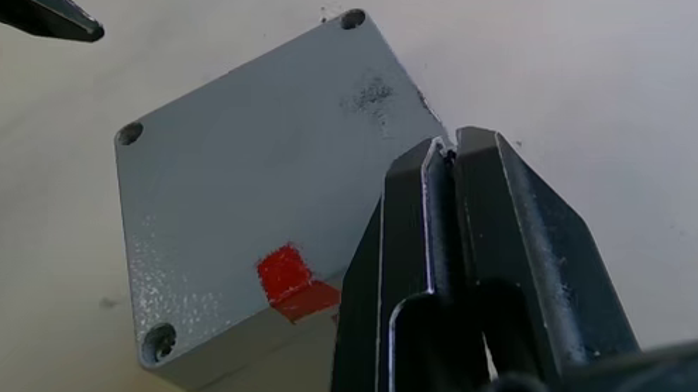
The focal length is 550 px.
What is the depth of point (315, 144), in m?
0.122
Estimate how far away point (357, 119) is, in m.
0.123
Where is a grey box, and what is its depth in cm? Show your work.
Position in the image: (265, 161)
Edges: (169, 380), (332, 20)
Size in the image = √((332 - 169)² + (380 - 20)²) = 395 px
True size ≈ 9.0 cm
Depth = focal length × true size / size in the image = 550 × 9.0 / 395 = 12.5 cm
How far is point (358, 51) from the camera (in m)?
0.137
